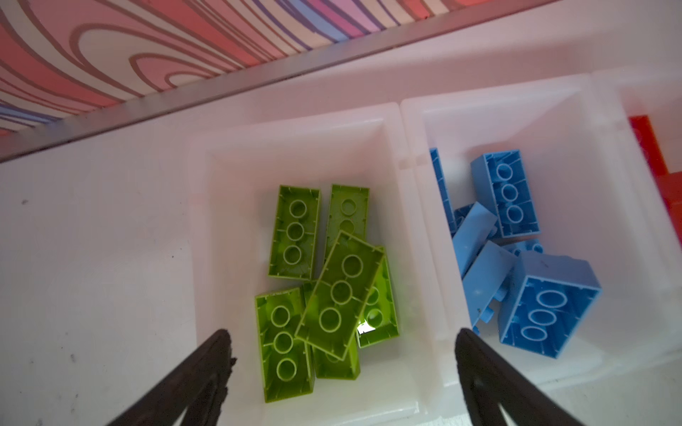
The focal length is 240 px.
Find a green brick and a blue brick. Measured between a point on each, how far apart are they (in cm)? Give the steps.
Green brick: at (295, 234), depth ≈ 18.1 cm
Blue brick: at (555, 289), depth ≈ 13.1 cm
Offset across the image ≈ 15.5 cm
Depth offset = 18.1 - 13.1 = 5.0 cm
Straight-line distance = √(offset across the image² + depth offset²) = √(15.5² + 5.0²) = 16.3 cm
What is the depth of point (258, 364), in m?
0.156
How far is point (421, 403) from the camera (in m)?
0.139
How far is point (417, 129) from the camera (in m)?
0.135
